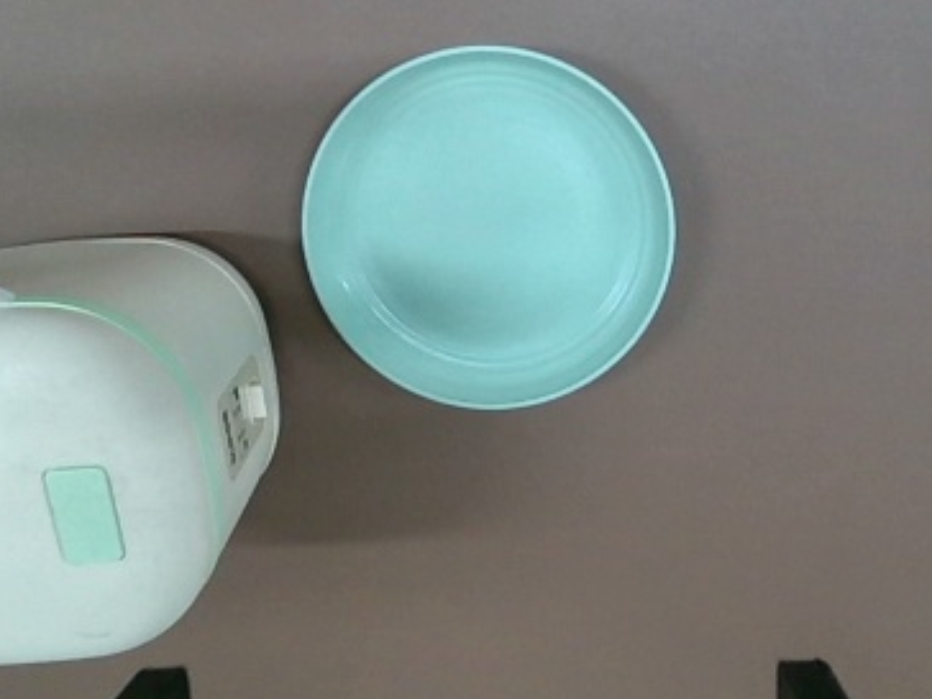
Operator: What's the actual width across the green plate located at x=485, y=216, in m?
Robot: 0.198m, roughly.
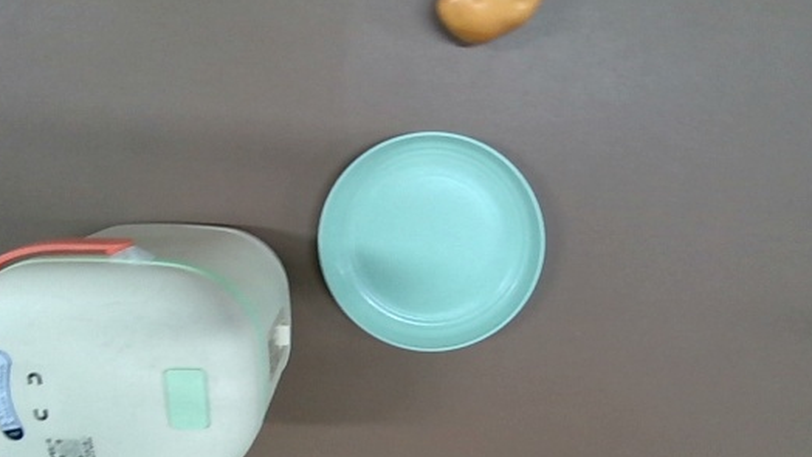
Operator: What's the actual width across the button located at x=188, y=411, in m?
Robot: 0.026m, roughly.
